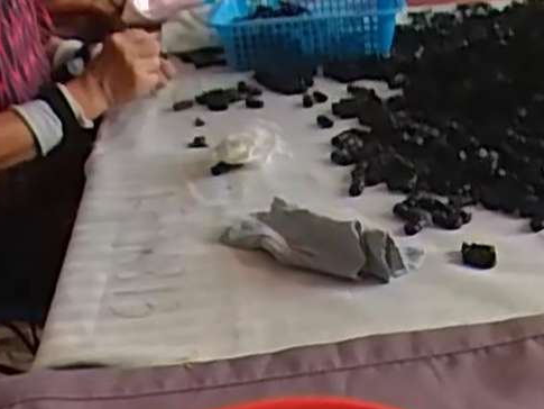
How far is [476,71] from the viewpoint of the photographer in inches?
38.42

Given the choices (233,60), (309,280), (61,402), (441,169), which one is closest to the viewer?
(61,402)

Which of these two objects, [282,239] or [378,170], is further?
[378,170]

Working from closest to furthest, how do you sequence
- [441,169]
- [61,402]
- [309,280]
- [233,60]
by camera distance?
[61,402] → [309,280] → [441,169] → [233,60]

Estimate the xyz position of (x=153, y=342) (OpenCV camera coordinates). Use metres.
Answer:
(-0.089, 0.103, 0.612)

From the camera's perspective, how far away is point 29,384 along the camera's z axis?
0.545 m

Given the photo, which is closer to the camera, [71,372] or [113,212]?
[71,372]

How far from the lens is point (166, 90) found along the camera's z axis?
3.891ft

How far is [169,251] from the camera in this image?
0.746 meters

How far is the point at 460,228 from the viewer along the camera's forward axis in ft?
2.373

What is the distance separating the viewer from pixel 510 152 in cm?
81.3

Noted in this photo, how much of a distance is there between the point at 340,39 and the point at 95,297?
73.3 cm

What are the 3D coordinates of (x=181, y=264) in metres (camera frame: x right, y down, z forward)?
(-0.080, 0.053, 0.722)

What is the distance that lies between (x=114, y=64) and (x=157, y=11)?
64.4 cm

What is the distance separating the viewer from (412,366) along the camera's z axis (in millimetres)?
548

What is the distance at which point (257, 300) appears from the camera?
65.5 centimetres

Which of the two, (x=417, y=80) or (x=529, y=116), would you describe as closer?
(x=529, y=116)

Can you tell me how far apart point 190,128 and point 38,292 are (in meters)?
0.330

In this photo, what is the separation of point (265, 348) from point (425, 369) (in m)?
0.115

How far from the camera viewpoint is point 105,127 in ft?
3.547

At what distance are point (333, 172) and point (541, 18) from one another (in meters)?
0.394

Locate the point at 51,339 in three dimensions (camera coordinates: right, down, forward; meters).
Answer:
(-0.166, 0.102, 0.619)
